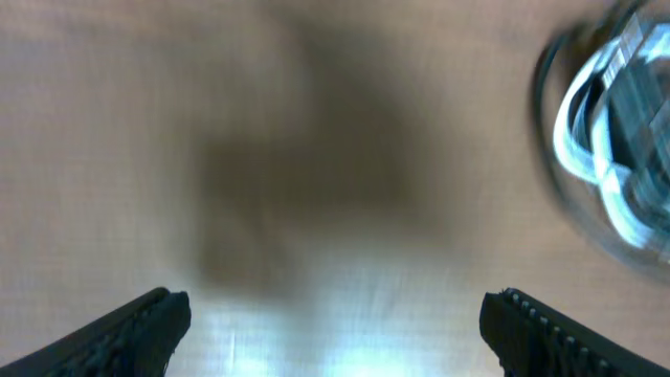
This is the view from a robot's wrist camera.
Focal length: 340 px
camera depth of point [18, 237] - 6 in
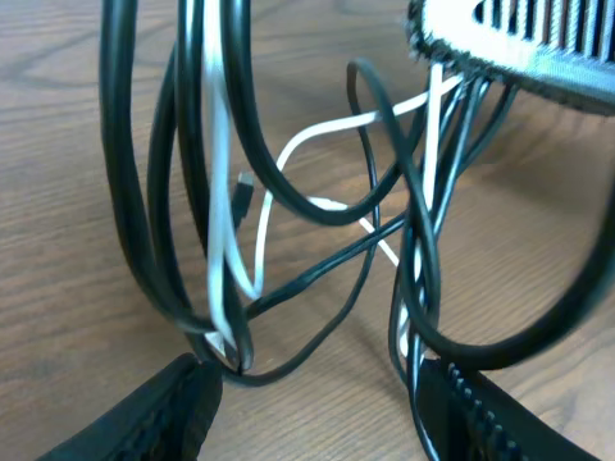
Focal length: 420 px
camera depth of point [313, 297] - 12 in
